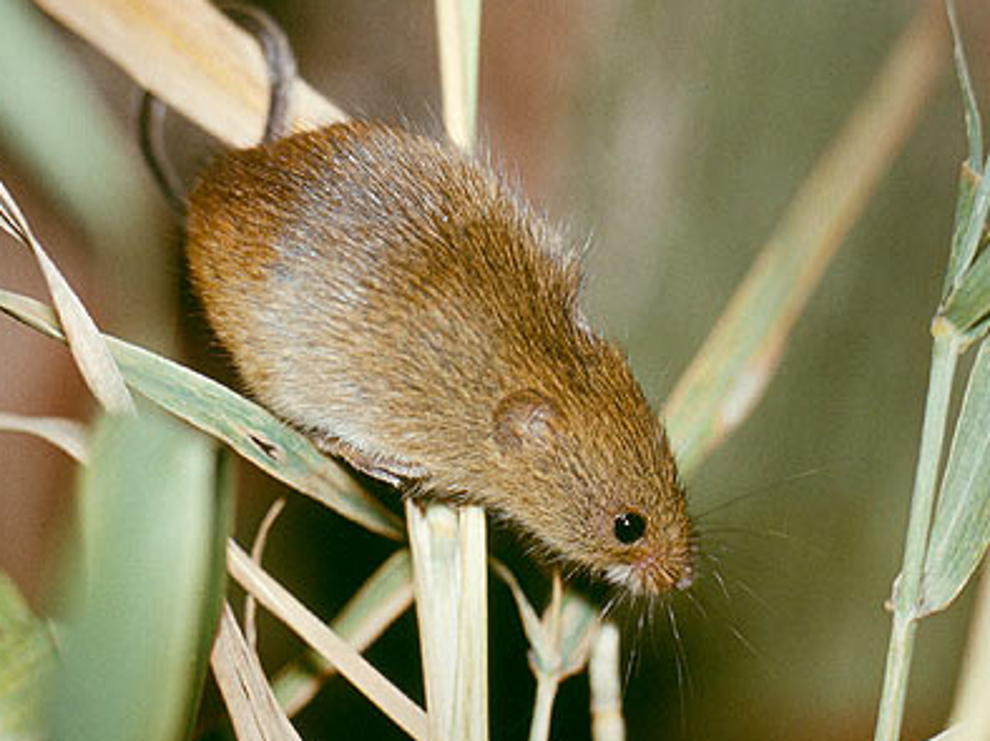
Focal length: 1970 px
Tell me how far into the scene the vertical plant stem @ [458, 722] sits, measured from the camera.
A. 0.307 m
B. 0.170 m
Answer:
B
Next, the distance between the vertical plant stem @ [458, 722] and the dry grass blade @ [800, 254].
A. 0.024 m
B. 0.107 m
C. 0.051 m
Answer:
C
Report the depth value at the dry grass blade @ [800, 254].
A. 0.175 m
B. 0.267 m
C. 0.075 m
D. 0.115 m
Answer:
A
